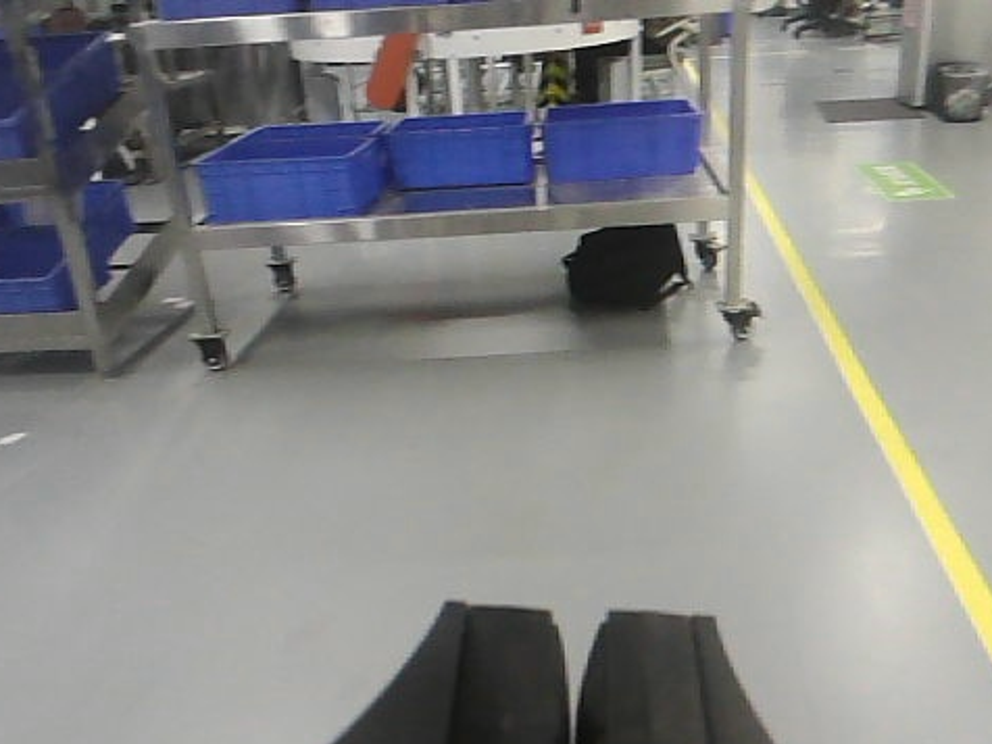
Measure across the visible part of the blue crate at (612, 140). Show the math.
Physical span: about 42.8 cm
Edges: (544, 145), (698, 135)
Span in the image = sqrt((698 - 544)^2 + (145 - 135)^2) = 154 px
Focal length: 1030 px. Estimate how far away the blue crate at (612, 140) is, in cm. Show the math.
Depth = focal length * physical span / span in the image = 1030 * 42.8 / 154 = 286.3 cm
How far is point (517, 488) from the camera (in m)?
2.08
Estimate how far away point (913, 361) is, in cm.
258.0
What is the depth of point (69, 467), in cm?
226.2
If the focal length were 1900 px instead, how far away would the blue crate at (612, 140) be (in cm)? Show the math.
Depth = focal length * physical span / span in the image = 1900 * 42.8 / 154 = 528.1 cm
